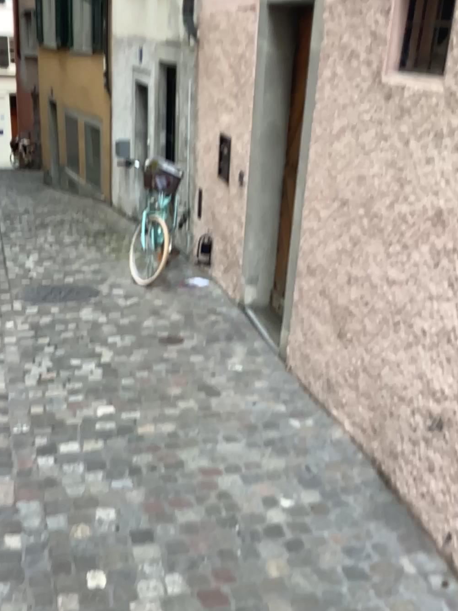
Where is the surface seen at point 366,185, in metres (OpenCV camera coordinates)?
(0.61, -0.53, 3.27)

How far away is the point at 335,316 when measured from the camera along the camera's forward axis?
3.61 metres

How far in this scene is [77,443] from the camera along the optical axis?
346cm

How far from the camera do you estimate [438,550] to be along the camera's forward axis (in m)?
2.51

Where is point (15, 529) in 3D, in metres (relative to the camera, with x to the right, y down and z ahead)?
(-0.81, 0.86, 2.69)

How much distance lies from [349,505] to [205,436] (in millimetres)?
889

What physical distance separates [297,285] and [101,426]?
143 cm

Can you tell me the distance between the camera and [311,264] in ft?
13.2

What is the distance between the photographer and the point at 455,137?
252 cm

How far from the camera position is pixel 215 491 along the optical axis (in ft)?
9.94

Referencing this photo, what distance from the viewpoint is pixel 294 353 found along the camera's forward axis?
434cm

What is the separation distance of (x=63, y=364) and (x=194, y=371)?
2.72ft

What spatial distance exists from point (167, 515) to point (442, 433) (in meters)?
1.10

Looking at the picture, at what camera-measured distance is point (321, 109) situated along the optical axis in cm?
384

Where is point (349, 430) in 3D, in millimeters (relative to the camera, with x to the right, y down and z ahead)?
(566, 586, 3405)

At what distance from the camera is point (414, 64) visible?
123 inches
